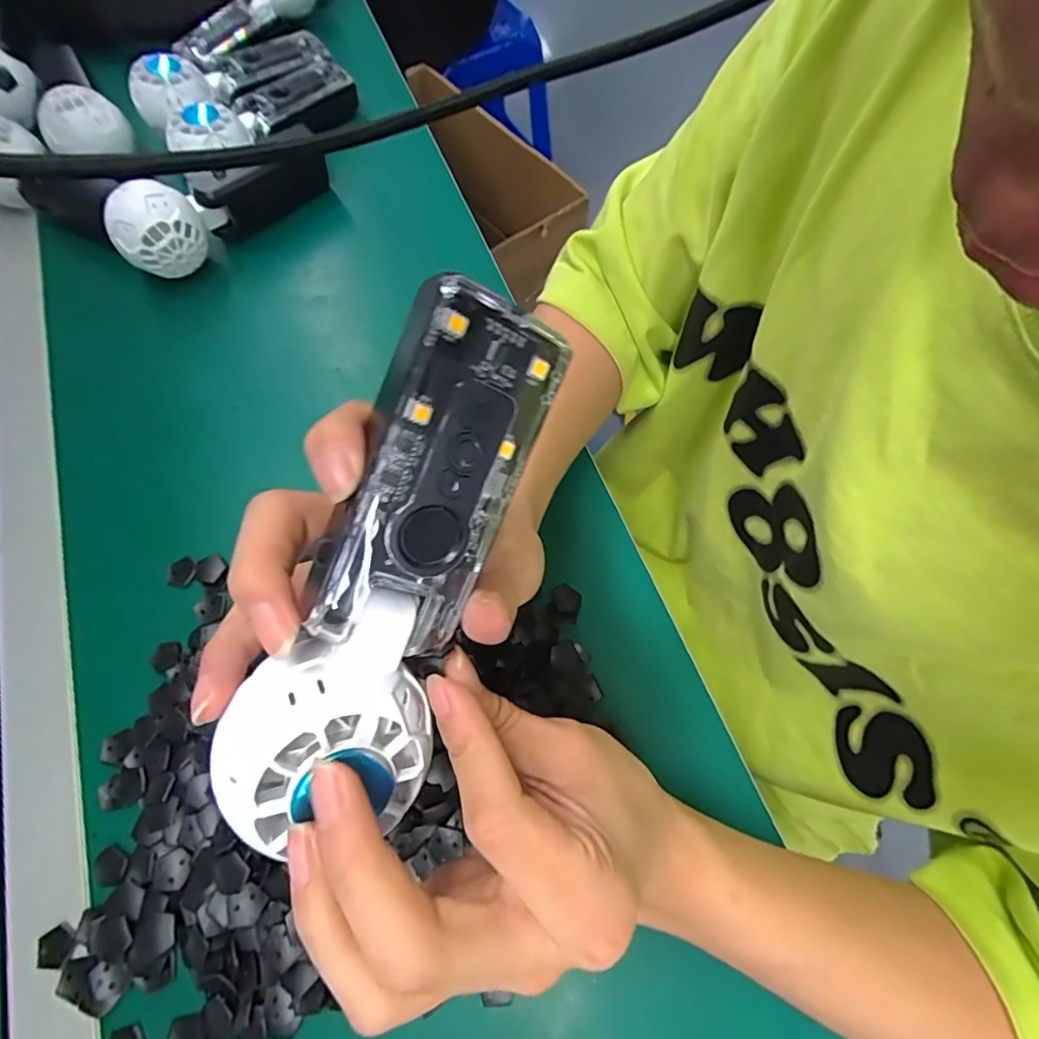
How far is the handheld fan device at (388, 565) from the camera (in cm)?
16.4
